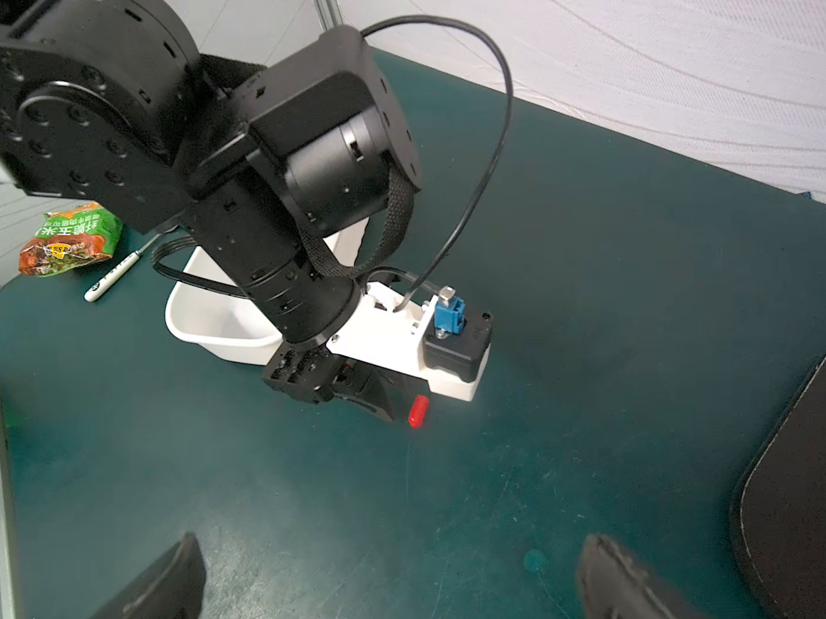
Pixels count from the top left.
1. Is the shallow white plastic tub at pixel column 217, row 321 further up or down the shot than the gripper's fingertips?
Up.
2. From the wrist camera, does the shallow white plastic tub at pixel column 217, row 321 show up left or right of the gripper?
Left.
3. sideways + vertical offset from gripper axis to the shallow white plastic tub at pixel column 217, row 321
Left by 192 mm, down by 93 mm.
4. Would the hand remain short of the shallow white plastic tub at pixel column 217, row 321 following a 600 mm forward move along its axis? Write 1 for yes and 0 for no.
0
